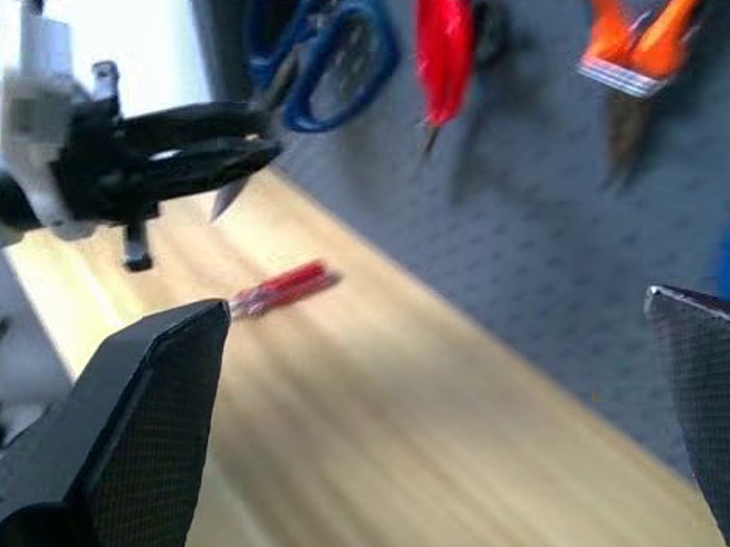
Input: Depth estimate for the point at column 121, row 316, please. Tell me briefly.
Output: I'd estimate 0.560 m.
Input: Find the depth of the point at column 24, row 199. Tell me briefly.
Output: It's roughly 0.333 m from the lens.
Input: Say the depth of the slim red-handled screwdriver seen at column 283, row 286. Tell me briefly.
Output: 0.566 m, roughly.
